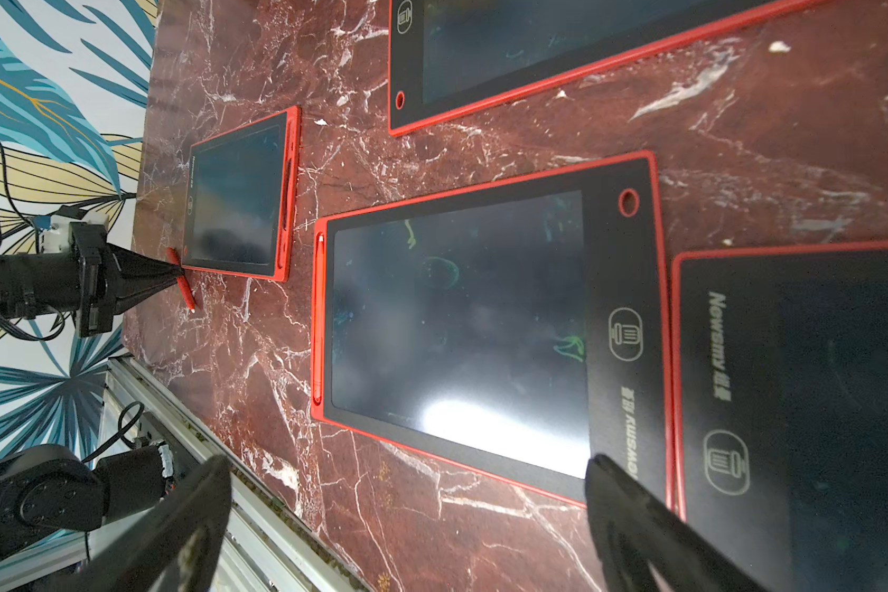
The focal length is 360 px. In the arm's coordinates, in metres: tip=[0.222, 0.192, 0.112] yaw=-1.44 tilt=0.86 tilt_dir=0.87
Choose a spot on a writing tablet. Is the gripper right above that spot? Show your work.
Writing tablet: pixel (799, 322)
Where the gripper would land: (531, 406)
Offset right in the image ≈ 0.092 m
Offset up in the image ≈ 0.038 m
Image right, in the arm's axes = (cos(yaw), sin(yaw)) = (cos(-1.44), sin(-1.44)) = (0.130, -0.991)
Image up, in the arm's axes = (-sin(yaw), cos(yaw)) = (0.991, 0.130)
Move = offset right × image right + offset up × image up = 0.092 × (0.130, -0.991) + 0.038 × (0.991, 0.130) = (0.050, -0.086) m
Goal = tip + move = (0.222, 0.192) + (0.050, -0.086) = (0.272, 0.106) m
Distance to move = √(0.050² + (-0.086)²) = 0.099 m
Lined up (within 0.02 m)? 0.099 ≥ 0.02, so no
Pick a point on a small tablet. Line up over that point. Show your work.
Small tablet: pixel (242, 168)
Where the gripper would land: (531, 406)
Offset right in the image ≈ -0.280 m
Offset up in the image ≈ 0.178 m
Image right, in the arm's axes = (cos(yaw), sin(yaw)) = (cos(-1.44), sin(-1.44)) = (0.130, -0.991)
Image up, in the arm's axes = (-sin(yaw), cos(yaw)) = (0.991, 0.130)
Move = offset right × image right + offset up × image up = -0.280 × (0.130, -0.991) + 0.178 × (0.991, 0.130) = (0.140, 0.301) m
Goal = tip + move = (0.222, 0.192) + (0.140, 0.301) = (0.362, 0.493) m
Distance to move = √(0.140² + 0.301²) = 0.332 m
Lined up already (within 0.02 m)? 0.332 ≥ 0.02, so no
